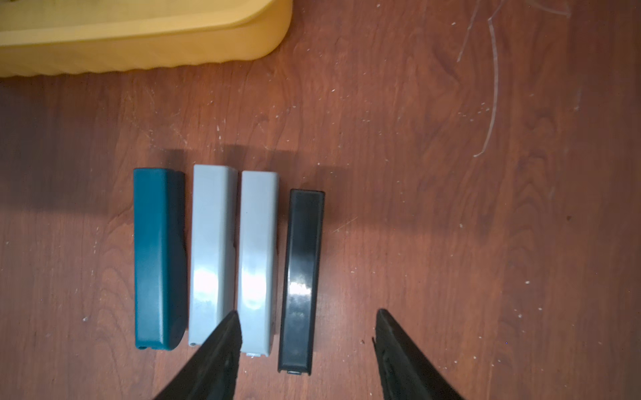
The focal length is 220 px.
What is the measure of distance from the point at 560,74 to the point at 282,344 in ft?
1.036

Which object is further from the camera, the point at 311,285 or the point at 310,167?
the point at 310,167

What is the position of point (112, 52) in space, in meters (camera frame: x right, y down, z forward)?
(-0.142, -0.097, 0.160)

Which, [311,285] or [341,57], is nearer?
[311,285]

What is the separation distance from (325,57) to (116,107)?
0.645ft

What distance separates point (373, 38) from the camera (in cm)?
20.1

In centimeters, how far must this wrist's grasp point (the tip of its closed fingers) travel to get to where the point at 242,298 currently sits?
9.4

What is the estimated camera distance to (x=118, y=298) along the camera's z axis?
208mm

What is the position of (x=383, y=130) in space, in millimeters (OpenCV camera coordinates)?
(64, -56, 201)

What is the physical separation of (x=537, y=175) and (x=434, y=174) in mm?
89

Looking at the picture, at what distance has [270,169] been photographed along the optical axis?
8.04 inches

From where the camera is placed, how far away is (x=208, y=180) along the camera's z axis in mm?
169

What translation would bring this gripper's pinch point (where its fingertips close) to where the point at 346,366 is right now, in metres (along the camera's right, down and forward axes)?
(0.030, 0.091, 0.106)

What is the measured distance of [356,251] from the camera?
0.201m

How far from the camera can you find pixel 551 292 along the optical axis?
0.196 meters

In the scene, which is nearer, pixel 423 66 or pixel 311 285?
pixel 311 285

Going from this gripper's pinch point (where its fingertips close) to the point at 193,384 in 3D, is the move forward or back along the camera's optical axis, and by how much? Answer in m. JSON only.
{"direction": "back", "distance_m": 0.042}

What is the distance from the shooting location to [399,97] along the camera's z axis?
0.657 ft

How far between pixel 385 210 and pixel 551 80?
0.587ft

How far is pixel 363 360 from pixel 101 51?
307 mm

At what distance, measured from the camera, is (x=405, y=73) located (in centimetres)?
20.0

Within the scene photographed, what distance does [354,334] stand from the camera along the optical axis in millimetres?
200

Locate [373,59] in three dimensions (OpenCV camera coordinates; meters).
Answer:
(0.055, -0.116, 0.201)

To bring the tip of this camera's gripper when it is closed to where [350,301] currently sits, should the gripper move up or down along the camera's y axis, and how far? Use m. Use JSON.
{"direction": "down", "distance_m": 0.036}

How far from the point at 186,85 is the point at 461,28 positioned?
0.252 meters
